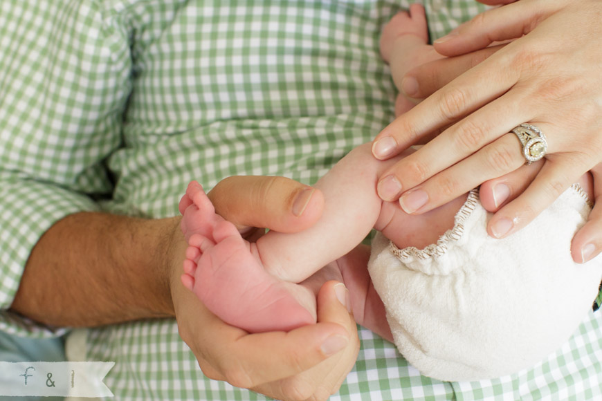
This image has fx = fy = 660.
In camera coordinates, the diamond engagement ring at pixel (531,142) has a depth of 30 cm.
By my estimate, the point at (352,75) is 43 cm from the camera.
From the lens, the point at (58,236) is about 42 cm away.
Between the point at (73,42) and the point at (375,317), the one closer to the camera is the point at (375,317).
Between the point at (352,75) and the diamond engagement ring at pixel (531,142), the distance is 16 cm.
